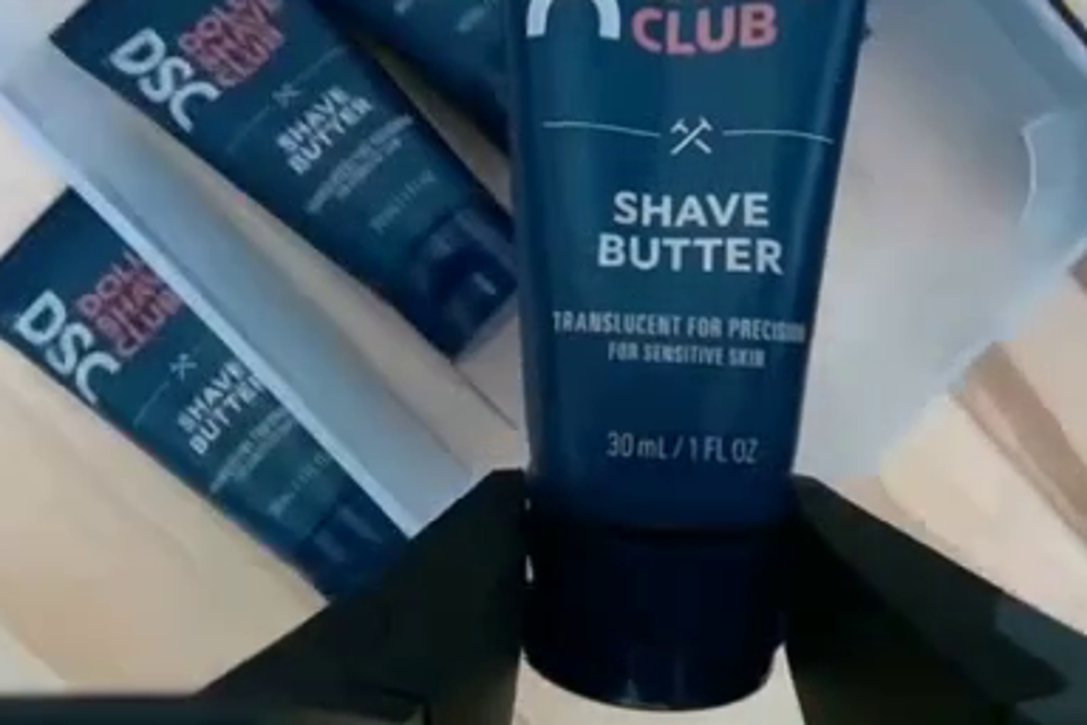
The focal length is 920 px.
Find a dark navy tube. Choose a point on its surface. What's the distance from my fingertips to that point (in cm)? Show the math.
Where the fingertips would meet: pixel (656, 512), depth ≈ 10.9 cm
Dark navy tube: pixel (69, 295), depth ≈ 17.4 cm
Ahead = object depth - fingertip depth = 17.4 - 10.9 = 6.5 cm
Right of the fingertips ≈ -10.5 cm
Down from the fingertips ≈ -3.0 cm
Distance = sqrt(ahead^2 + right^2 + down^2) = sqrt(6.5^2 + (-10.5)^2 + (-3.0)^2) = 12.7 cm
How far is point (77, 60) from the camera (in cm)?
17.4
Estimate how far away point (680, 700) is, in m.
0.090
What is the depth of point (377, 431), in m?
0.191
